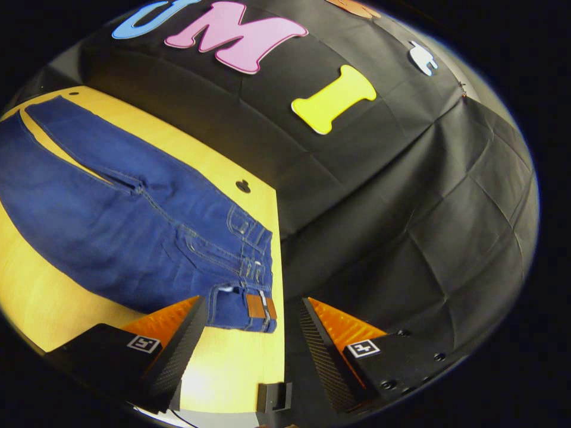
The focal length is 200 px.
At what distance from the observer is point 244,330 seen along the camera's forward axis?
22.9cm

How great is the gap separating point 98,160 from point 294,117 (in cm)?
52.2

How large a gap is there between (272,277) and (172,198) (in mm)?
247

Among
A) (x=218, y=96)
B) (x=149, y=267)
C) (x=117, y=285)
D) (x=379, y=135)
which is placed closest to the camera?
(x=117, y=285)

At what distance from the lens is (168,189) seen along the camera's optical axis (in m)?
0.28

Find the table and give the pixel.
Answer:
[229,368]

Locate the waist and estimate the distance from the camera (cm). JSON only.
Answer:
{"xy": [253, 296], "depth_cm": 27.3}

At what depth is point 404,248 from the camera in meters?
0.60

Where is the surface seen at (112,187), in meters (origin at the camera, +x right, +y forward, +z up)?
(-0.245, 0.186, 0.047)

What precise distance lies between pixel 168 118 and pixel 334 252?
2.691ft

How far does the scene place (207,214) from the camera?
0.32m

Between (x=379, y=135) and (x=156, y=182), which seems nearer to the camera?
(x=156, y=182)

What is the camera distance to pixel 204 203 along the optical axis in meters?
0.34

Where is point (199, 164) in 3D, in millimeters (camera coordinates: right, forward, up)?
(-219, 443, 150)

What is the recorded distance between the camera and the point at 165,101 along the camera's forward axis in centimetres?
39.8

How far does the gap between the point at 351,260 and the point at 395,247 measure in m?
0.19

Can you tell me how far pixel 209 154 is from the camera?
1.694 ft

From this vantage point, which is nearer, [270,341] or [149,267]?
[149,267]

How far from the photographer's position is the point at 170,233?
0.23 m
